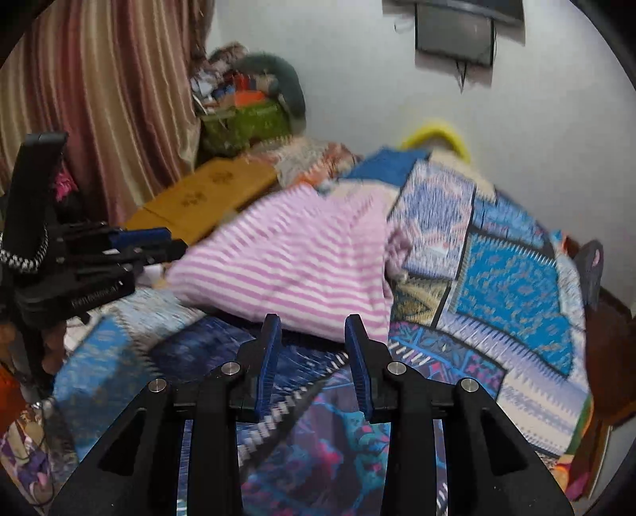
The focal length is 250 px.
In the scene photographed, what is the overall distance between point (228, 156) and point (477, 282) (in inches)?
62.74

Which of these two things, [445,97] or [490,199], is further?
[445,97]

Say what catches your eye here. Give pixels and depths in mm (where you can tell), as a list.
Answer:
- bedspread [512, 278]: 327 mm
- striped curtain [99, 99]

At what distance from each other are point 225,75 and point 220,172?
43.64 inches

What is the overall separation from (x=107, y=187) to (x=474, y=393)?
1.65 m

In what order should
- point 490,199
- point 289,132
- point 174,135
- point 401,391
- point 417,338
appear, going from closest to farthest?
point 401,391 → point 417,338 → point 490,199 → point 174,135 → point 289,132

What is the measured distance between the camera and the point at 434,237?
45.0cm

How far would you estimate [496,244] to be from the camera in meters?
0.40

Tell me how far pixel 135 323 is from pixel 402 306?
14.66 inches

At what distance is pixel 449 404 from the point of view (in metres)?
0.06

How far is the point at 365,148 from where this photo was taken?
141.8 cm

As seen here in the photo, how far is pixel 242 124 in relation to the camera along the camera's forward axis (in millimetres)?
1259

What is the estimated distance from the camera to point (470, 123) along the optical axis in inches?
36.87

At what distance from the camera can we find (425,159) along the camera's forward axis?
0.57m

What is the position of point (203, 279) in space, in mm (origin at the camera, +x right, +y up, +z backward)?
(-138, -21, -297)

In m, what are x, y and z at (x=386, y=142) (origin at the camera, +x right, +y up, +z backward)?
(0.461, 0.732, -1.316)

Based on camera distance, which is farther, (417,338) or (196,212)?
(196,212)

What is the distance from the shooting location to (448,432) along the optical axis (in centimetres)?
5.8
